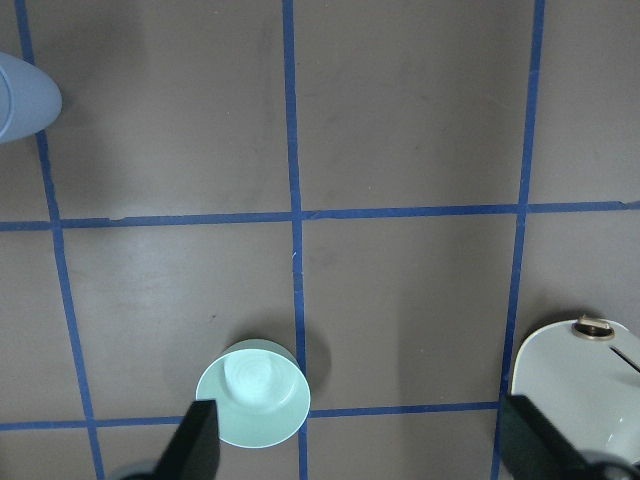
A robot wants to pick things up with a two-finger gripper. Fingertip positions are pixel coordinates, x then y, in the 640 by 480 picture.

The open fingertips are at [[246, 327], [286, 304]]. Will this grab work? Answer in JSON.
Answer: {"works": false, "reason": "finger_hits_object"}

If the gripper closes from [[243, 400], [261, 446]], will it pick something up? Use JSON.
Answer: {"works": true}

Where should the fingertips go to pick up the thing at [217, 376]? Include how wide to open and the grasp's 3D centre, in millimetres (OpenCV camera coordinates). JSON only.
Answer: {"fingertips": [[285, 384], [319, 388]], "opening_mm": 38, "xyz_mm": [-22, 163, 519]}

